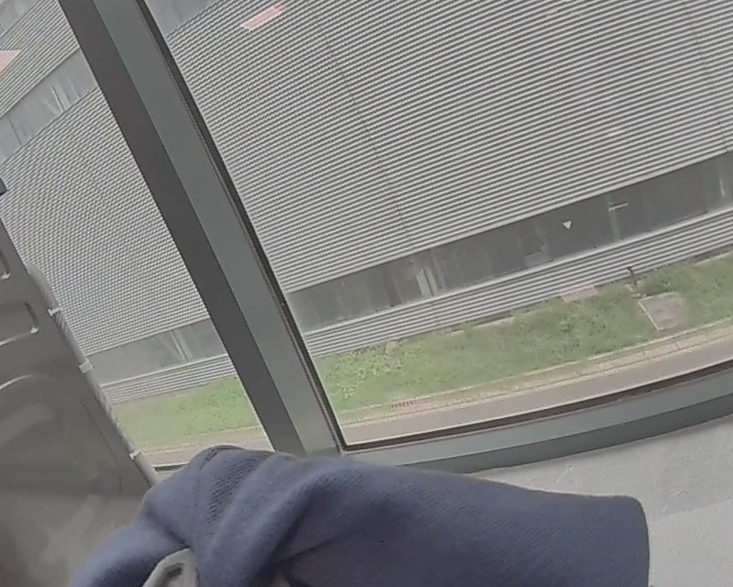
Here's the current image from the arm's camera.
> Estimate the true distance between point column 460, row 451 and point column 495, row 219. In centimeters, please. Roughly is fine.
44 centimeters.
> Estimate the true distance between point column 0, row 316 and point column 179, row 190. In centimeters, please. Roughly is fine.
36 centimeters.
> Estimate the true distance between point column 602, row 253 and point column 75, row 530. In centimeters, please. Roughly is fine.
93 centimeters.
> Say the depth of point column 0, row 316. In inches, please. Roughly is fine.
18 inches.
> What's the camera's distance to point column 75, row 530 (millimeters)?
489 millimeters.
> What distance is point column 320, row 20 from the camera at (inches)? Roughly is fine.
30 inches.
